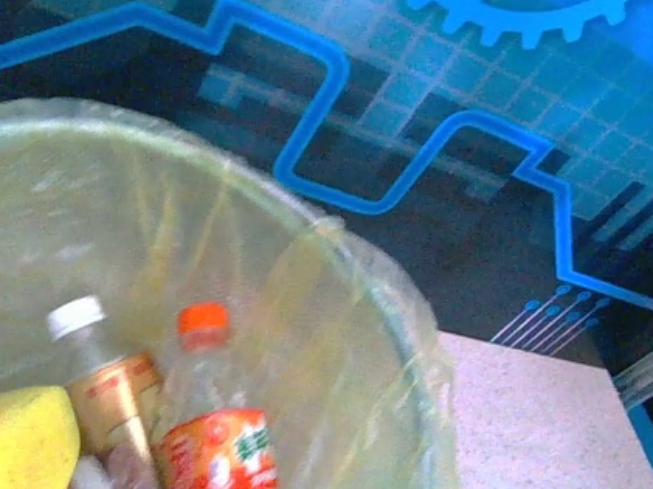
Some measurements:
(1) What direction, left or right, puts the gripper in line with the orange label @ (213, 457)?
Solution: left
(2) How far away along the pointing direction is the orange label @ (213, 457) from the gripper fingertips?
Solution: 0.143 m
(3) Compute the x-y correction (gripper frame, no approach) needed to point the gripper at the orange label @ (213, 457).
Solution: 0.080 m to the left; 0.182 m down
